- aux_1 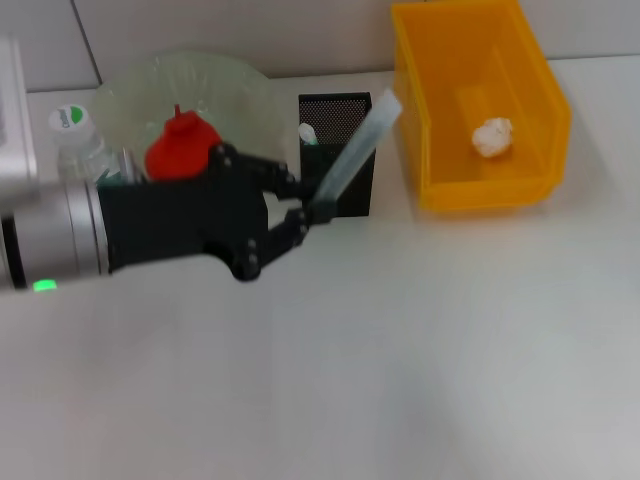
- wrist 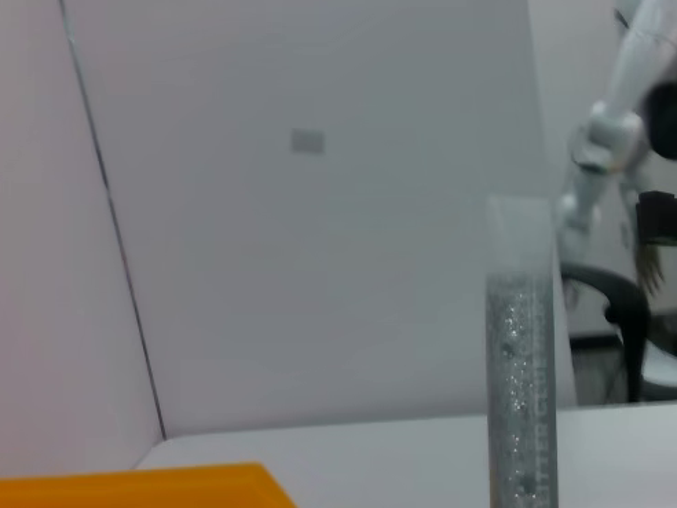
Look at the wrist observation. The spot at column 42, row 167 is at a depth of 682mm.
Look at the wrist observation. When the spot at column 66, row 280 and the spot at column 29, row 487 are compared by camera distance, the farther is the spot at column 66, row 280.
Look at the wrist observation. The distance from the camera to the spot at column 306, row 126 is 735mm.
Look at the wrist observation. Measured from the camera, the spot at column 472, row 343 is 761mm away.
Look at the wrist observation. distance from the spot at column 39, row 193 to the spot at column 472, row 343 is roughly 395mm
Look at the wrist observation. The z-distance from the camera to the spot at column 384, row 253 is 753mm.
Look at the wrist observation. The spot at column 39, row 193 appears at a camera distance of 676mm.
